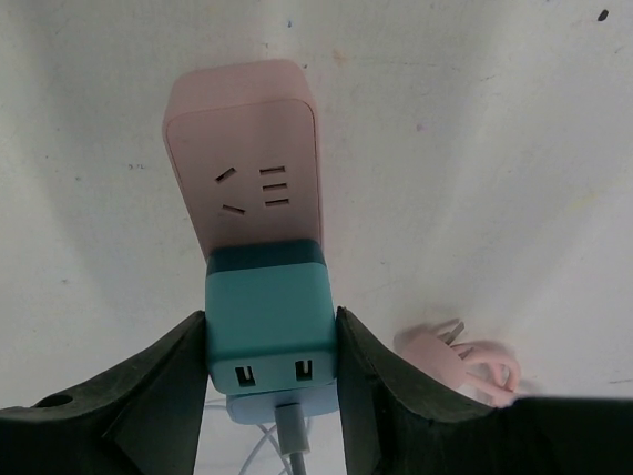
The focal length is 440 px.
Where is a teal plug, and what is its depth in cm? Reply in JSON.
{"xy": [272, 342], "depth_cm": 12.5}
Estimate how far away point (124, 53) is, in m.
0.119
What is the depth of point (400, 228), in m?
0.180
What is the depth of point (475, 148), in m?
0.153
